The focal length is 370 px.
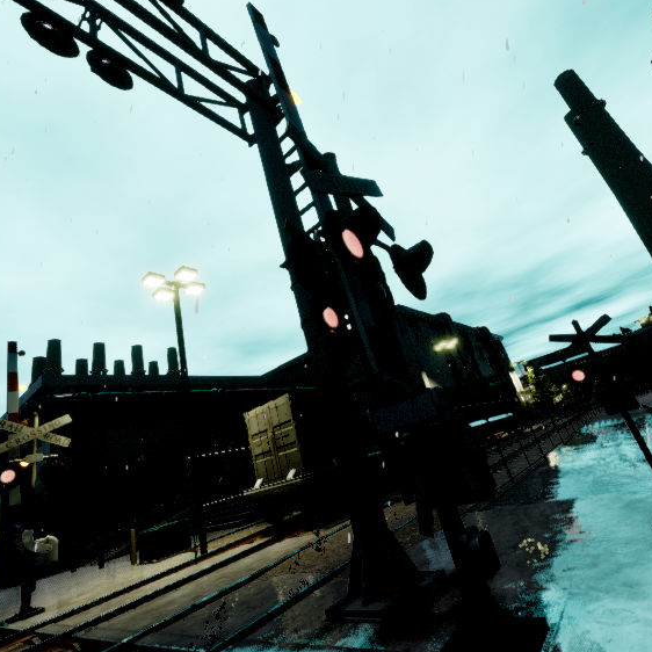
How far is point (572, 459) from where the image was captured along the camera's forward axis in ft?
39.1

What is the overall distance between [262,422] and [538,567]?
10.6m

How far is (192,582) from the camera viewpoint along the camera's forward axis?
8.44 m

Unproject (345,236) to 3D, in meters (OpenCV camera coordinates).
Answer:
(0.18, -0.86, 3.46)

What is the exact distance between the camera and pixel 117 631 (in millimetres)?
6180

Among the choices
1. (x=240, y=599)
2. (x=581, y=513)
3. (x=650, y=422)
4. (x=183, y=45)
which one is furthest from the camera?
(x=650, y=422)

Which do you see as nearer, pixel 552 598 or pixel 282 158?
pixel 552 598

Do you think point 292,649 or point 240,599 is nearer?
point 292,649

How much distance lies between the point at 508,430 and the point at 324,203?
30.8 meters

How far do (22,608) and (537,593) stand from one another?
12.4m

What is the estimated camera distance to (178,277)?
14622mm

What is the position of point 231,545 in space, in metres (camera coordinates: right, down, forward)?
(-2.93, 6.72, 11.78)

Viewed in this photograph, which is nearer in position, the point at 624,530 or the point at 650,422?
the point at 624,530

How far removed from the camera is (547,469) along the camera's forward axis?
11.4 meters

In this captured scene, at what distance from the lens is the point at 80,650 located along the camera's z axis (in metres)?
6.39

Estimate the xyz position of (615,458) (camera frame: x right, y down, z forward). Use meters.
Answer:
(8.01, 3.63, 10.57)

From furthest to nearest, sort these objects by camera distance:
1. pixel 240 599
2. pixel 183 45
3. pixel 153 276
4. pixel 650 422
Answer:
pixel 650 422 → pixel 153 276 → pixel 240 599 → pixel 183 45

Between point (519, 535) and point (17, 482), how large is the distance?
40.7ft

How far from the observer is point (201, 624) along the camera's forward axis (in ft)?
18.0

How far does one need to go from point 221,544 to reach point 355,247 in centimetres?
1505

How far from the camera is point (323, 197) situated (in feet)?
13.2

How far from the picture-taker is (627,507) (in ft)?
17.9

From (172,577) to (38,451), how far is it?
70.2 ft
